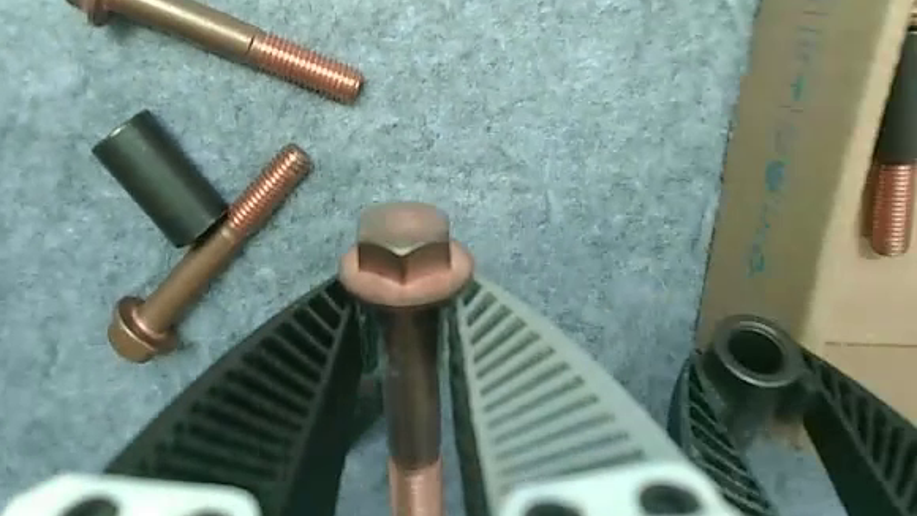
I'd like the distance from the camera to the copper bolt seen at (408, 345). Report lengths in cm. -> 11 centimetres
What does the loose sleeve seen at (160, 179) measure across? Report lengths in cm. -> 2 centimetres
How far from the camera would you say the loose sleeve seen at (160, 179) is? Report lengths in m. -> 0.18 metres
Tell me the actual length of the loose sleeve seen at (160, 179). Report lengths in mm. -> 34 millimetres
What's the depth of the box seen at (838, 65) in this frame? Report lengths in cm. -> 15 centimetres
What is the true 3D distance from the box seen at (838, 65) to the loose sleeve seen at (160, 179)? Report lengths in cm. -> 16 centimetres
